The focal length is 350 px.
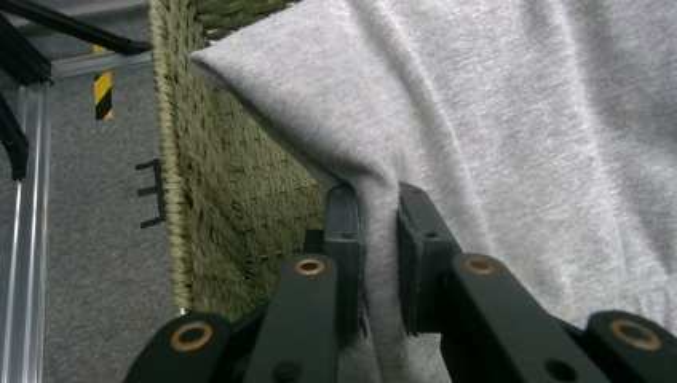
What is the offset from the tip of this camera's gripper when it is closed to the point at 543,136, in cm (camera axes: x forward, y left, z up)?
(0.7, -6.2, 2.7)

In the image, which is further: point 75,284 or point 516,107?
point 75,284

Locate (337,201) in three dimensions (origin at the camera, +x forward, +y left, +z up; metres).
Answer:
(0.091, 0.000, -0.003)

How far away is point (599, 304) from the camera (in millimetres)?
112

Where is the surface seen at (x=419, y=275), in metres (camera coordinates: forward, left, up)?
(0.075, -0.017, -0.018)

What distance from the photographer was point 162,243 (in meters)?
0.88

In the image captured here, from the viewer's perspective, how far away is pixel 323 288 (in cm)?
6.4

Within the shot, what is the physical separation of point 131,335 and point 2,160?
0.65m

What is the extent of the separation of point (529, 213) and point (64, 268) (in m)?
1.05

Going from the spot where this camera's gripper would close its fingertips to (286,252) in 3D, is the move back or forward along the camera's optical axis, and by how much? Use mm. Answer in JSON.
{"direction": "forward", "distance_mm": 116}

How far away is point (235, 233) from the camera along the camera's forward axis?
0.688 ft

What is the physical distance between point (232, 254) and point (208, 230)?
0.04 metres

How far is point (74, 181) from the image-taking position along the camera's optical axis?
37.11 inches

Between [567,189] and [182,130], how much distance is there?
6.12 inches

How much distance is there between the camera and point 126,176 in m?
0.95

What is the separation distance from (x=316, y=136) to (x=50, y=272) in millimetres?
1048

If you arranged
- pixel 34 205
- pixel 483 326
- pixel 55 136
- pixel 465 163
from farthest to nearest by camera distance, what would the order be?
pixel 55 136 → pixel 34 205 → pixel 465 163 → pixel 483 326

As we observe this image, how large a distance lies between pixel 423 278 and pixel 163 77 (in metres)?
0.14

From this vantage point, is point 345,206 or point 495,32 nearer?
point 345,206

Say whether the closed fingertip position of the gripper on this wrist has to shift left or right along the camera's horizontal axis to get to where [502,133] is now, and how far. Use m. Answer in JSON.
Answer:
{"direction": "right", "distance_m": 0.047}

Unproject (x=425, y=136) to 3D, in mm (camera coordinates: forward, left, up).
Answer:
(109, -27, 17)

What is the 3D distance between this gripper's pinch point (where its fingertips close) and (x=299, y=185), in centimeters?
14.3

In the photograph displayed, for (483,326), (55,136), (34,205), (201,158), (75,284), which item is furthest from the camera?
(55,136)

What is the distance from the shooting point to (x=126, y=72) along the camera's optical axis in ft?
3.62

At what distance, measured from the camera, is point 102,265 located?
0.85 meters

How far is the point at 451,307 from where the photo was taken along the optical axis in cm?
7.0

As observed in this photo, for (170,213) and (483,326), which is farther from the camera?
(170,213)
